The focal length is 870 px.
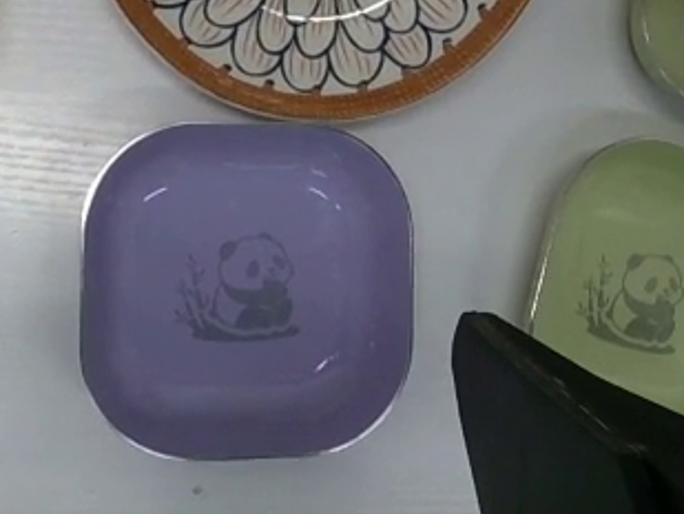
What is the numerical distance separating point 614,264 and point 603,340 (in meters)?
0.038

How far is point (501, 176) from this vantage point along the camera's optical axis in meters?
0.434

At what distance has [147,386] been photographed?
38.6 centimetres

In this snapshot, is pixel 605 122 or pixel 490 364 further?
pixel 605 122

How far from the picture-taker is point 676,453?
88 millimetres

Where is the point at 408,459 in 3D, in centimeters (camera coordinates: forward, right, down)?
(42.7, 3.1, 9.7)

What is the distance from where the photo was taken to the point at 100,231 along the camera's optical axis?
0.373m

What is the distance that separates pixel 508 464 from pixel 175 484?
0.994ft

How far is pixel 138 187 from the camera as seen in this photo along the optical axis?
378 millimetres

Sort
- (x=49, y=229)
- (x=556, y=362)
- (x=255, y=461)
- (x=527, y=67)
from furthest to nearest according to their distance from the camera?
(x=527, y=67) > (x=255, y=461) > (x=49, y=229) > (x=556, y=362)

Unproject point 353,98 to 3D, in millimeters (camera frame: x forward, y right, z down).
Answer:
(391, 4, -71)

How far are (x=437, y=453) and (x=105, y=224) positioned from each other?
0.193m

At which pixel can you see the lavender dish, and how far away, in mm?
(246, 289), 399 mm

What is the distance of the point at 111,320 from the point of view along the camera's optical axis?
380 millimetres

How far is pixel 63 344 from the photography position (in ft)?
1.251

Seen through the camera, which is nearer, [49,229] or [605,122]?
[49,229]

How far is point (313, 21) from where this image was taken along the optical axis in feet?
1.273

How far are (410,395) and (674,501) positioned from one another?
1.157ft
